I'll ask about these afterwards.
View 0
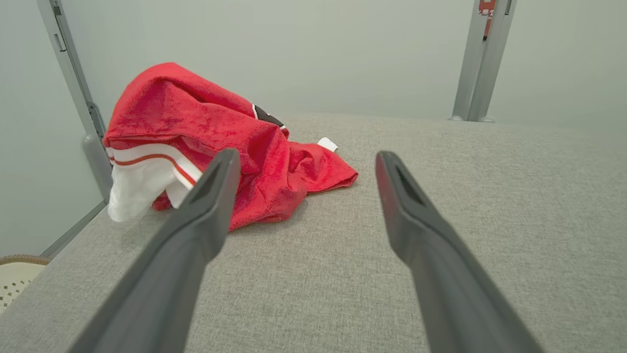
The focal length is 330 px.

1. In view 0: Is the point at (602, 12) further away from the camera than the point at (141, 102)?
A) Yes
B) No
A
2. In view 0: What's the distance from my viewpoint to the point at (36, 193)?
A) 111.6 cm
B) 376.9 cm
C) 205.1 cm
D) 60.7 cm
D
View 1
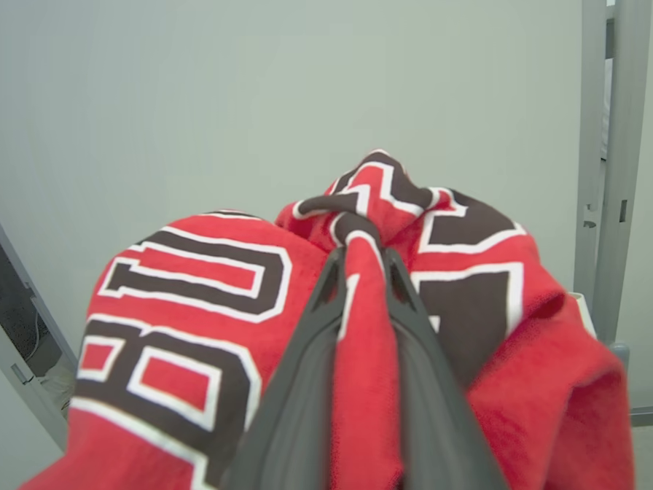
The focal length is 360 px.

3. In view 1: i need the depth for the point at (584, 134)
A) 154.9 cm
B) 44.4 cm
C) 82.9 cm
B
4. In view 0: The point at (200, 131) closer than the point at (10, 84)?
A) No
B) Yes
B
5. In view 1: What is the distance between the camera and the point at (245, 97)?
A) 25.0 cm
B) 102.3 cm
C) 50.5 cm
C
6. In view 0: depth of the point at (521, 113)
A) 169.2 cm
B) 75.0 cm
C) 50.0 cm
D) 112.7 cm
B
